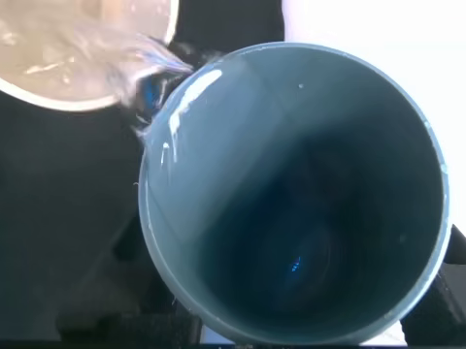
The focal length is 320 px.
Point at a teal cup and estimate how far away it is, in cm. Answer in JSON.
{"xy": [293, 177], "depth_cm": 12.7}
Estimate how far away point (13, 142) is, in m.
0.17
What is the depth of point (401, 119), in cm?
8.2
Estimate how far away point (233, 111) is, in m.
0.10
